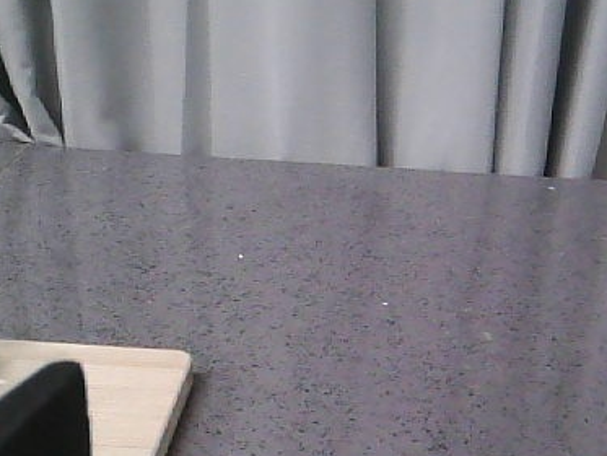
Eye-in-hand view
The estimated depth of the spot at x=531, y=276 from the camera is 23 inches.
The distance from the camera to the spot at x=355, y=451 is 16 inches.
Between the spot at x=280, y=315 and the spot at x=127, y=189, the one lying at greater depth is the spot at x=127, y=189.
